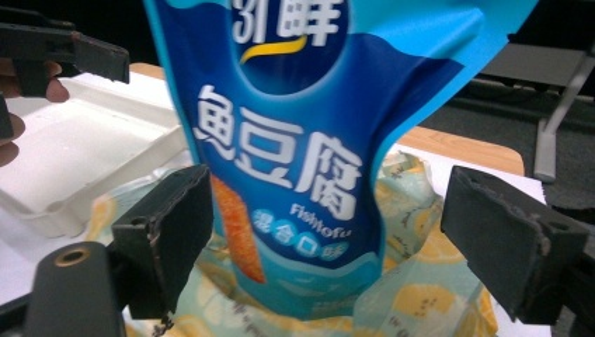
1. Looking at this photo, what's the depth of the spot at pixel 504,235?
7.1 centimeters
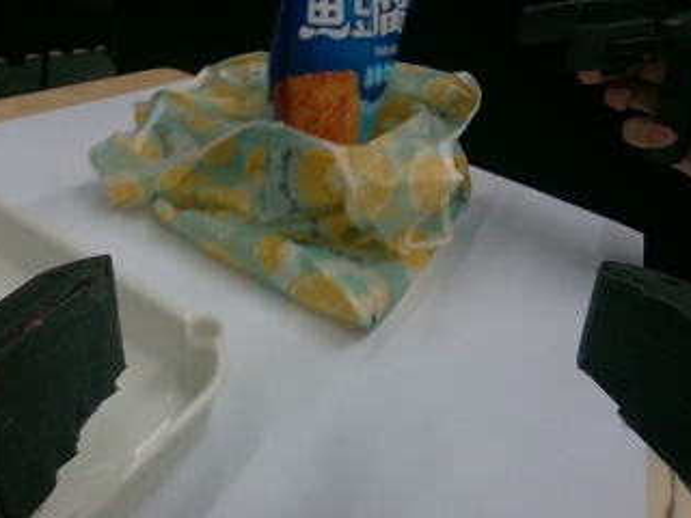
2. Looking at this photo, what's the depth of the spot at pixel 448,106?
39.1 centimeters
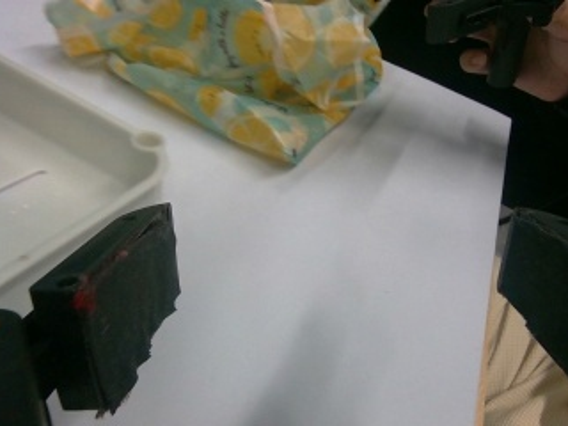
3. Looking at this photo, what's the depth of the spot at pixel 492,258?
25.8 centimeters
